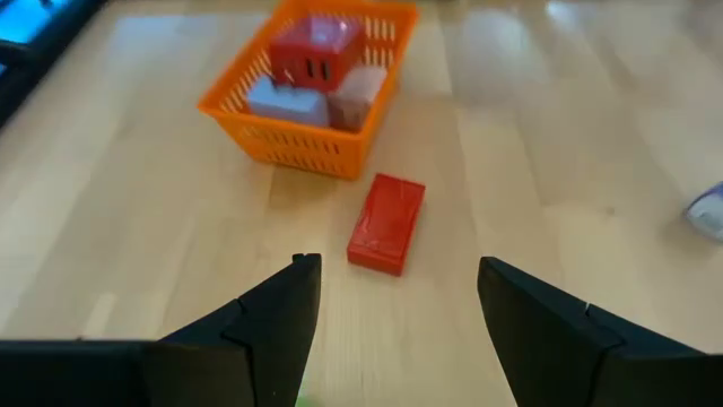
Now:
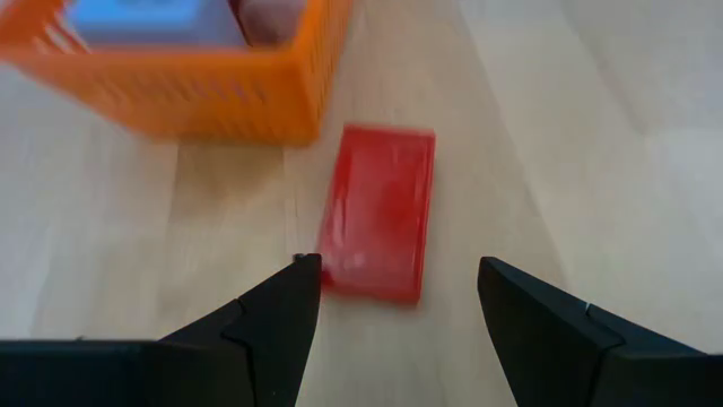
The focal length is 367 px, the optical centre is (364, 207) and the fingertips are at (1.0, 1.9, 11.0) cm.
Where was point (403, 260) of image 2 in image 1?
[396, 249]
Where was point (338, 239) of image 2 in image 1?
[364, 232]
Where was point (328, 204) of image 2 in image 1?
[361, 214]
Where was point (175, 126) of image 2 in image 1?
[278, 157]
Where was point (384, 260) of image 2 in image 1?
[386, 247]
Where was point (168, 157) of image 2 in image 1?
[268, 173]
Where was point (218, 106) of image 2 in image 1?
[307, 153]
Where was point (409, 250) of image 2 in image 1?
[400, 245]
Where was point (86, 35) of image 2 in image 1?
[252, 107]
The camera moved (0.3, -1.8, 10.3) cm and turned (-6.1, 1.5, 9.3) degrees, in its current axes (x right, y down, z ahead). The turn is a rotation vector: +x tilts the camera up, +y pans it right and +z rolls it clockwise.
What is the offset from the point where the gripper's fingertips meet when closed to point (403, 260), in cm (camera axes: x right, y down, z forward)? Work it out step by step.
Same point in image 1: (396, 249)
Lens distortion: small
With the camera's turn undone = (396, 249) rotated by (6.1, -1.5, -9.3) degrees = (389, 205)
Parallax in y = 205 - 260 = -55 px
Pixels from centre = 205 - 207 = -2 px
Depth = (focal length × move down - pixels from centre × move ahead) / parallax = (367 × (-1.8) - (-2) × 10.3) / (-55) = (-660.6 - (-20.6)) / (-55) = -640 / (-55) = 11.6 cm
Right of the camera = (x - centre x) × depth / focal length = (403 - 364) × 11.6 / 367 = 1.2 cm
Down from the camera = (y - centre y) × depth / focal length = (260 - 207) × 11.6 / 367 = 1.7 cm
From the fingertips = (right, down, depth) - fingertips = (1.2, 1.7, 11.6) - (1.0, 1.9, 11.0) = (0.2, -0.2, 0.6) cm
Between the fingers? maybe
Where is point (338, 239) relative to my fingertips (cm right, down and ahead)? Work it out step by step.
Same point in image 1: (364, 232)
Lens distortion: small
With the camera's turn undone = (364, 232) rotated by (6.1, -1.5, -9.3) degrees = (355, 194)
Parallax in y = 194 - 239 = -45 px
Pixels from centre = 194 - 207 = -13 px
Depth = (focal length × move down - pixels from centre × move ahead) / parallax = (367 × (-1.8) - (-13) × 10.3) / (-45) = (-660.6 - (-133.9)) / (-45) = -526.7 / (-45) = 11.7 cm
Right of the camera = (x - centre x) × depth / focal length = (338 - 364) × 11.7 / 367 = -0.8 cm
Down from the camera = (y - centre y) × depth / focal length = (239 - 207) × 11.7 / 367 = 1.0 cm
From the fingertips = (right, down, depth) - fingertips = (-0.8, 1.0, 11.7) - (1.0, 1.9, 11.0) = (-1.8, -0.9, 0.7) cm
Between the fingers? maybe
